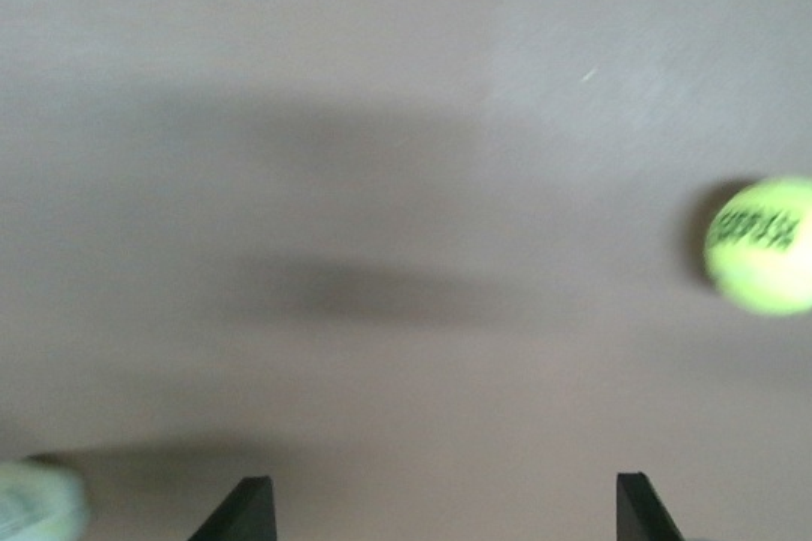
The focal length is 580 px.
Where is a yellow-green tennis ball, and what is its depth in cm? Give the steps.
Location: (784, 241)
Edges: (781, 178), (781, 314)
Size in pixels = 314 - 178 = 136 px
Physical size ≈ 6.9 cm
Distance = focal length · physical size / size in pixels = 580 · 6.9 / 136 = 29.4 cm
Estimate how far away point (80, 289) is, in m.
0.341
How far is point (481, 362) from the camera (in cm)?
35.3
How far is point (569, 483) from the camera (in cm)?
37.4
